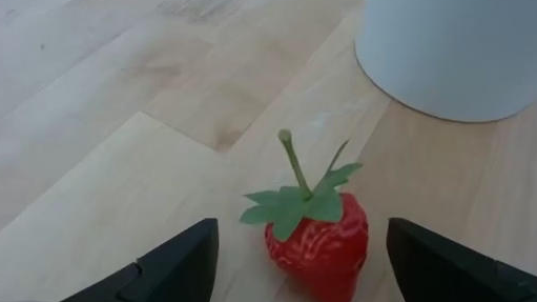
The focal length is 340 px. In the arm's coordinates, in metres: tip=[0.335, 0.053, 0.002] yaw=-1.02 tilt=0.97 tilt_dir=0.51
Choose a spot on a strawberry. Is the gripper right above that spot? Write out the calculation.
Strawberry: pixel (316, 242)
Spot straight below the gripper: (306, 236)
Offset right in the picture ≈ 0.000 m
Offset up in the picture ≈ -0.009 m
Picture right, in the arm's axes = (cos(yaw), sin(yaw)) = (cos(-1.02), sin(-1.02)) = (0.523, -0.852)
Picture up, in the arm's axes = (-sin(yaw), cos(yaw)) = (0.852, 0.523)
Move = offset right × picture right + offset up × picture up = 0.000 × (0.523, -0.852) + (-0.009) × (0.852, 0.523) = (-0.008, -0.005) m
Goal = tip + move = (0.335, 0.053) + (-0.008, -0.005) = (0.327, 0.048) m
Length of the move = √((-0.008)² + (-0.005)²) = 0.009 m
Lined up (within 0.02 m)? 0.009 < 0.02, so yes
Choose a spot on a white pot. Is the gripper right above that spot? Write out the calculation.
White pot: pixel (472, 47)
Spot straight below the gripper: (306, 236)
Offset right in the picture ≈ 0.063 m
Offset up in the picture ≈ 0.067 m
Picture right, in the arm's axes = (cos(yaw), sin(yaw)) = (cos(-1.02), sin(-1.02)) = (0.523, -0.852)
Picture up, in the arm's axes = (-sin(yaw), cos(yaw)) = (0.852, 0.523)
Move = offset right × picture right + offset up × picture up = 0.063 × (0.523, -0.852) + 0.067 × (0.852, 0.523) = (0.090, -0.019) m
Goal = tip + move = (0.335, 0.053) + (0.090, -0.019) = (0.425, 0.034) m
Length of the move = √(0.090² + (-0.019)²) = 0.092 m
Lined up (within 0.02 m)? 0.092 ≥ 0.02, so no
